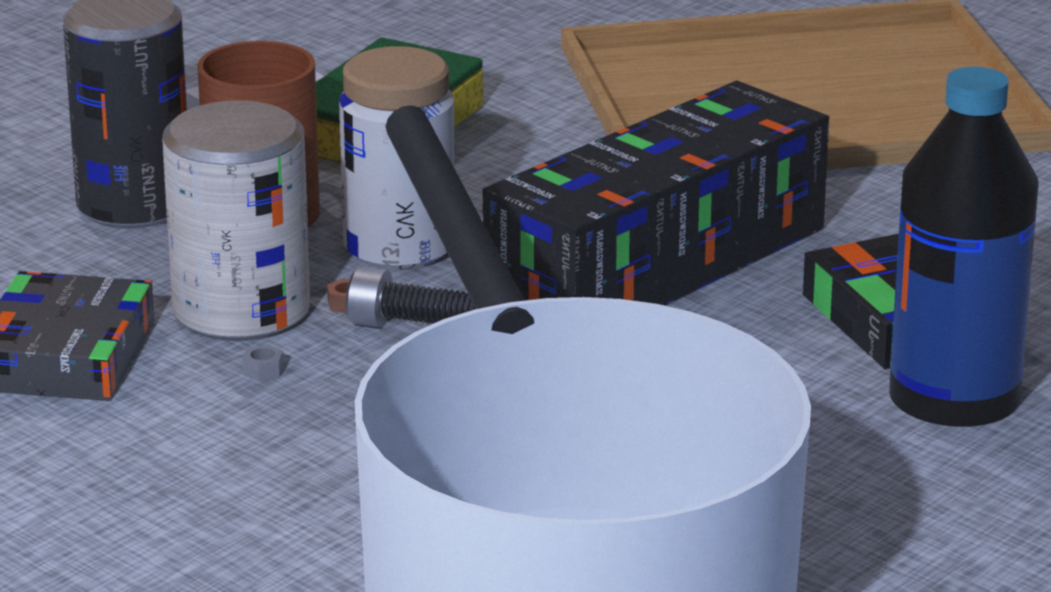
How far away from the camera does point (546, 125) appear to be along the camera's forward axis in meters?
1.920

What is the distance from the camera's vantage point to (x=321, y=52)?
6.622ft

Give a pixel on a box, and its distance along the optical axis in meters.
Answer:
(71, 333), 1.629 meters

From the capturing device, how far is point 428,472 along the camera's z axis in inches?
58.07

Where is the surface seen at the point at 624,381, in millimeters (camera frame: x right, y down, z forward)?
(47, 40, 1486)

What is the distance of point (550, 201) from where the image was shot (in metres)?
1.663

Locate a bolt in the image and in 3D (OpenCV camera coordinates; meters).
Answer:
(399, 300), at (-0.067, 0.002, 1.675)

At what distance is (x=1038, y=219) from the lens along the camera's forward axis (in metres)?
1.806

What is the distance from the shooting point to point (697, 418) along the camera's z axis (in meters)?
1.477

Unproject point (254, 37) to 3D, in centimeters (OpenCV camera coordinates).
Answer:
(-17.5, -16.7, 204.0)

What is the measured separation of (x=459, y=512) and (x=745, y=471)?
201 millimetres

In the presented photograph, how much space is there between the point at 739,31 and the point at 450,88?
0.236m

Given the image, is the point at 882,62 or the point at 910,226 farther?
the point at 882,62

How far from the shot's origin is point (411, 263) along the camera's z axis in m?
1.742

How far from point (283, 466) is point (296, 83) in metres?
0.276

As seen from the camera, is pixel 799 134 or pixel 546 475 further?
pixel 799 134

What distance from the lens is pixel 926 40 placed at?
6.655ft

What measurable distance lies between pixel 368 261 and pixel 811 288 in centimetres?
24.5

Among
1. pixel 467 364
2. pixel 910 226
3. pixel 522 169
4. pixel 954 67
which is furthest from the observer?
pixel 954 67
